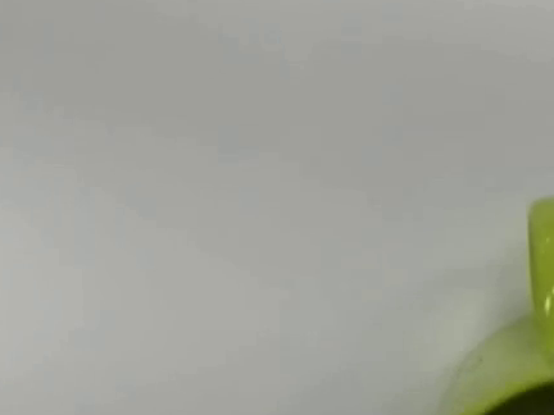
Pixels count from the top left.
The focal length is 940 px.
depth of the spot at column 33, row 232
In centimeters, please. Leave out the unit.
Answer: 32.0
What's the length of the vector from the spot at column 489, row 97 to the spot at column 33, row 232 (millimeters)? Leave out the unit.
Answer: 149
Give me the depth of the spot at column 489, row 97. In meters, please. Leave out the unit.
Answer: 0.285
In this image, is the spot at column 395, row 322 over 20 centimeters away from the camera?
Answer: yes
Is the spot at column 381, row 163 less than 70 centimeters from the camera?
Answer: yes
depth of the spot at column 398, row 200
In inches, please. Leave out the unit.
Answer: 11.5
